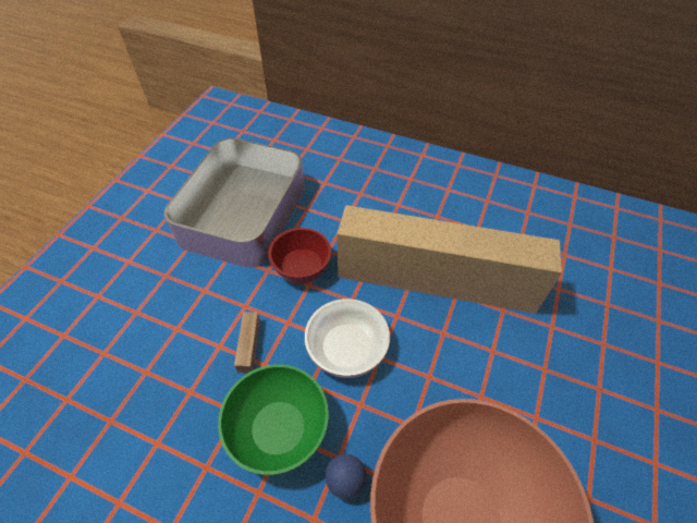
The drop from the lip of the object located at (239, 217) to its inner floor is 50 mm.
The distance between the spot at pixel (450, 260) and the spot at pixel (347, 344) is 154 mm.
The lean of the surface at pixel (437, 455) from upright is 51°.
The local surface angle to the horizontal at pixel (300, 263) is 0°.
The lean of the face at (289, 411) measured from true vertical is 89°.
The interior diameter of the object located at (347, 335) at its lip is 91 mm.
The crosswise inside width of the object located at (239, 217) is 132 mm.
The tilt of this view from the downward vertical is 37°.
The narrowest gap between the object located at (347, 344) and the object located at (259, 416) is 21 mm.
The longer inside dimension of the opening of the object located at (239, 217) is 174 mm.
